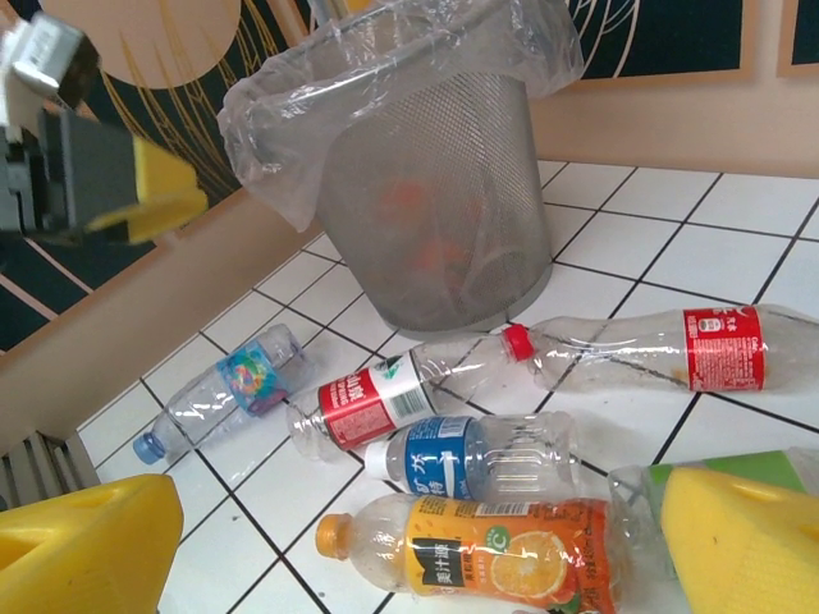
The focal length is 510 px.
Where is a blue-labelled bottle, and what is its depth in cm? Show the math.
Pixel: (493, 459)
Endpoints: (365, 462), (571, 456)
Size in the image = √((571 − 365)² + (462 − 456)²) = 206 px
Actual size ≈ 15.5 cm
Distance = focal length × actual size ÷ size in the image = 510 × 15.5 ÷ 206 = 38.4 cm
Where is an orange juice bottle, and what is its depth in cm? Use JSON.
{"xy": [550, 557], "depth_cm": 28.0}
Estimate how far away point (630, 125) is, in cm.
61.8
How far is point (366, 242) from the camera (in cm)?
44.5
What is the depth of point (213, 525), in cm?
46.1
